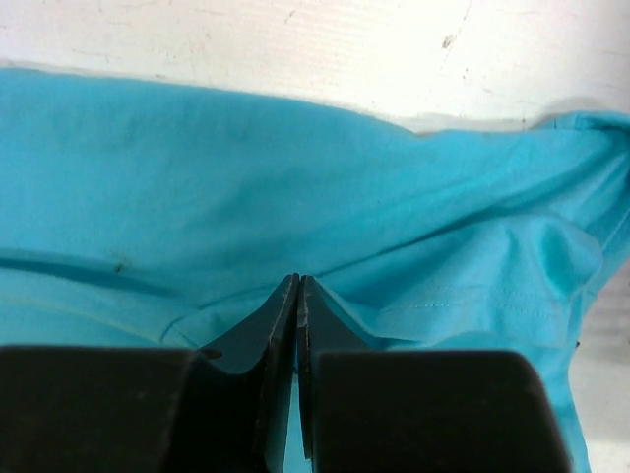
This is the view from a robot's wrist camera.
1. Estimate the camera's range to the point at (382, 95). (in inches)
Maybe 6.4 inches.
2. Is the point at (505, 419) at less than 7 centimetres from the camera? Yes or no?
yes
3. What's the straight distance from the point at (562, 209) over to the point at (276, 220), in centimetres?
Best guess: 12.6 centimetres.
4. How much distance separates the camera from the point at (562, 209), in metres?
It's 0.168 metres away.
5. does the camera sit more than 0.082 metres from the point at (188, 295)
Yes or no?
yes
